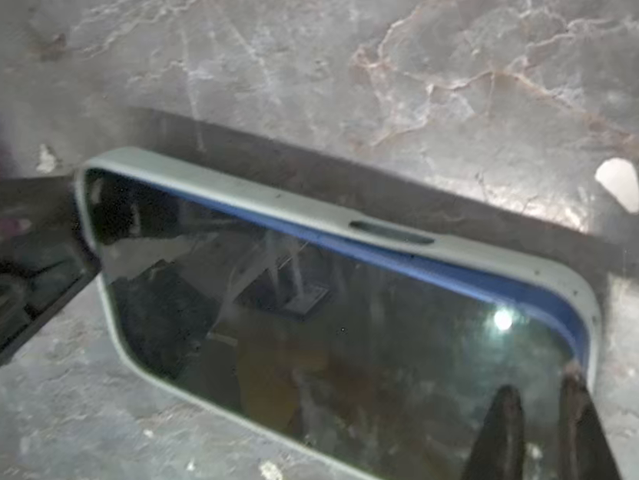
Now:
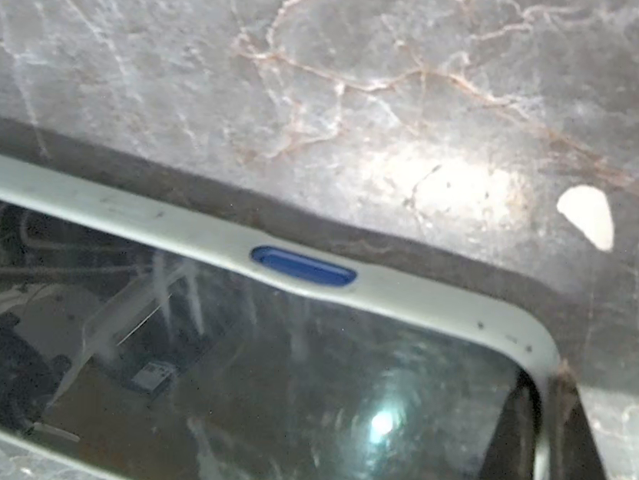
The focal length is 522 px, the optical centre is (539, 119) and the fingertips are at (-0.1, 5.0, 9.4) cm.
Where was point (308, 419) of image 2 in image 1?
[386, 373]
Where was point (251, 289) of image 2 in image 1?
[340, 261]
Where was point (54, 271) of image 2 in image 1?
[214, 223]
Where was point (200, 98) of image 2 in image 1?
[324, 100]
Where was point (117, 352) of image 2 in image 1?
[241, 310]
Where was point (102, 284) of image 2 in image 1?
[250, 235]
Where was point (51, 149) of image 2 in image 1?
[206, 145]
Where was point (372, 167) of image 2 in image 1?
[452, 149]
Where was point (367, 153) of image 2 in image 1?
[448, 138]
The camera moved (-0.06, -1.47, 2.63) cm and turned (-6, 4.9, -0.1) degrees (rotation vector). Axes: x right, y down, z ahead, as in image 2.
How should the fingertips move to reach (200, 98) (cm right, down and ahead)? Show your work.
In image 1: (324, 100)
Lens distortion: small
With the camera's turn undone = (324, 100) rotated by (6, -4.9, 0.1) degrees = (267, 42)
Shift in x = 267 - 200 = 67 px
Pixels from centre = 267 - 539 = -272 px
Depth = (focal length * move right - pixels from centre * move ahead) / shift = (522 * (-0.06) - (-272) * 2.63) / 67 = (-31.32 - (-715.36)) / 67 = 684.04 / 67 = 10.2 cm
Right of the camera = (x - centre x) * depth / focal length = (200 - 539) * 10.2 / 522 = -6.6 cm
Down from the camera = (y - centre y) * depth / focal length = (98 - 119) * 10.2 / 522 = -0.4 cm
From the fingertips = (right, down, depth) - fingertips = (-6.6, -0.4, 10.2) - (-0.1, 5.0, 9.4) = (-6.5, -5.4, 0.8) cm
Would the fingertips close on that exact spot? no
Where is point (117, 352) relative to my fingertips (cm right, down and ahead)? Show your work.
In image 1: (241, 310)
Lens distortion: small
With the camera's turn undone = (241, 310) rotated by (6, -4.9, 0.1) degrees = (190, 258)
Shift in y = 258 - 352 = -94 px
Pixels from centre = 258 - 119 = 139 px
Depth = (focal length * move down - pixels from centre * move ahead) / shift = (522 * (-1.47) - 139 * 2.63) / (-94) = (-767.34 - 365.57) / (-94) = -1132.91 / (-94) = 12.1 cm
Right of the camera ≈ -9.9 cm
Down from the camera ≈ 5.0 cm
From the fingertips = (right, down, depth) - fingertips = (-9.9, 5.0, 12.1) - (-0.1, 5.0, 9.4) = (-9.8, 0.0, 2.7) cm
Would the fingertips close on that exact spot? no
